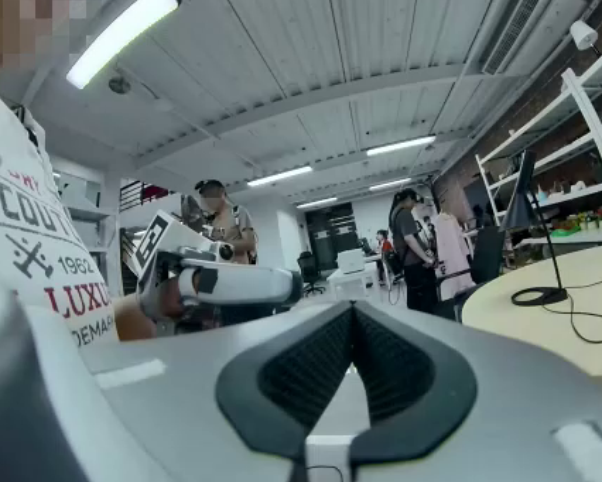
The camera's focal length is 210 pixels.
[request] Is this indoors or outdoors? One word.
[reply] Indoors
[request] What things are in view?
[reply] A black desk lamp on a pale table, white shelves, several people, office chairs, ceiling lights and a black gripper.
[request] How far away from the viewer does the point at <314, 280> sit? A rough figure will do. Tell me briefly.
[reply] The camera is 5.4 m from the point at <314, 280>.
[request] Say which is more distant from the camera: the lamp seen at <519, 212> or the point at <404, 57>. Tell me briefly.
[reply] The point at <404, 57> is further away.
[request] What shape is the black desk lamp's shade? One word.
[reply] Conical
